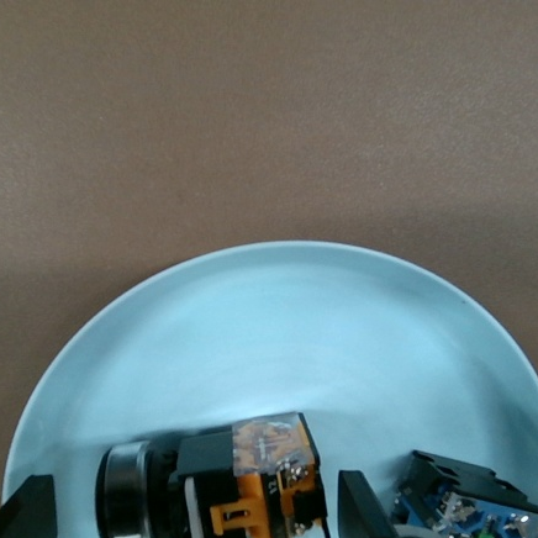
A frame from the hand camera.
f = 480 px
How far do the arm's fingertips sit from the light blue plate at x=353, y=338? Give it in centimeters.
7.3
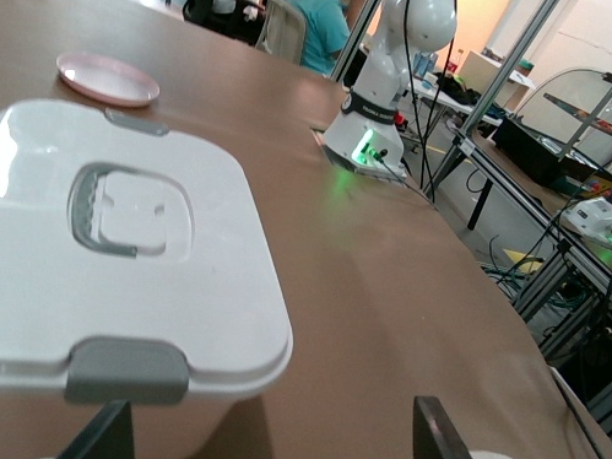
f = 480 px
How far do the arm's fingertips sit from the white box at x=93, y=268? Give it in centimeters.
19.8
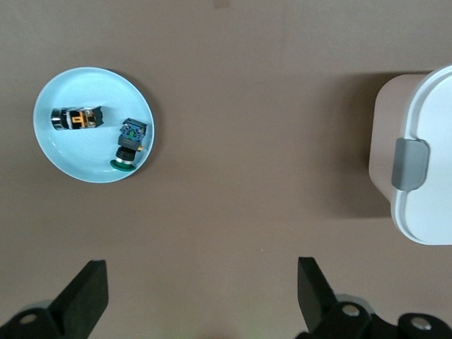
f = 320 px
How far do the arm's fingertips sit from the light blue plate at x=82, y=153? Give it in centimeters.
42.9
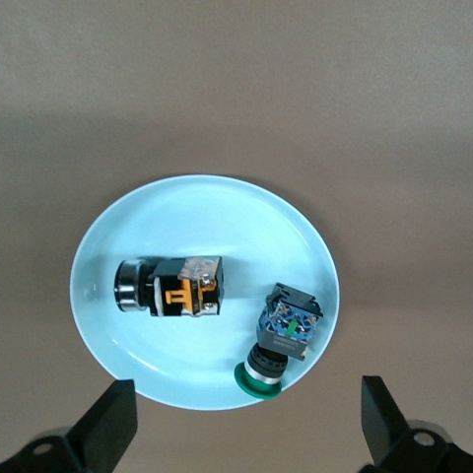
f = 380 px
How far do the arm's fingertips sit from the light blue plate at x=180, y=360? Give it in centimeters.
15.5
